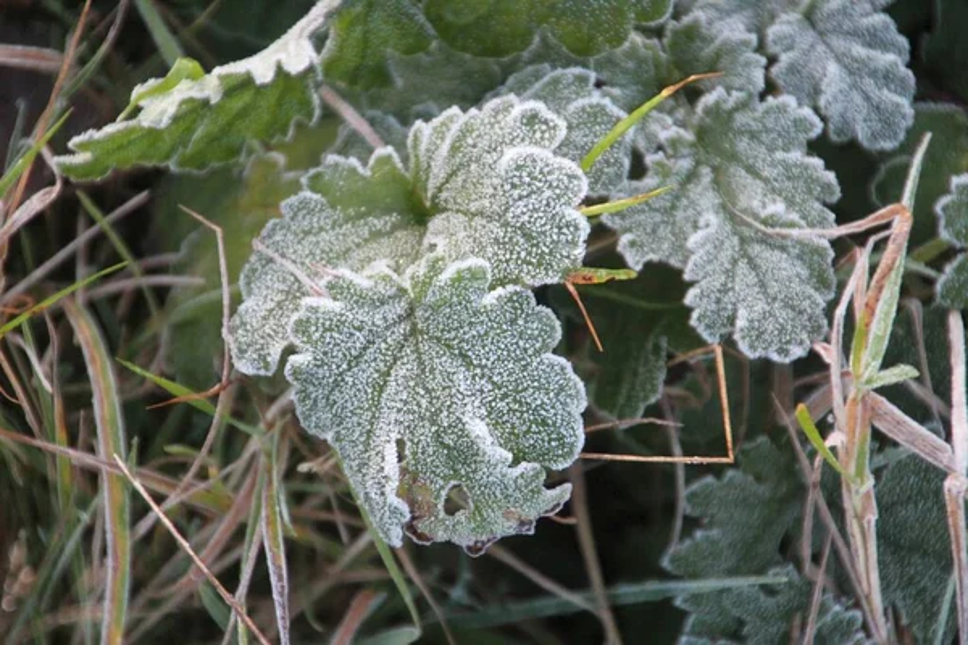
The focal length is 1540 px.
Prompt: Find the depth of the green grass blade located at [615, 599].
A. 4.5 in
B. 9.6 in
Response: B

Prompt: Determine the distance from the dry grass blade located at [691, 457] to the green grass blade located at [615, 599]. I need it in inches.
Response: 1.0 in.

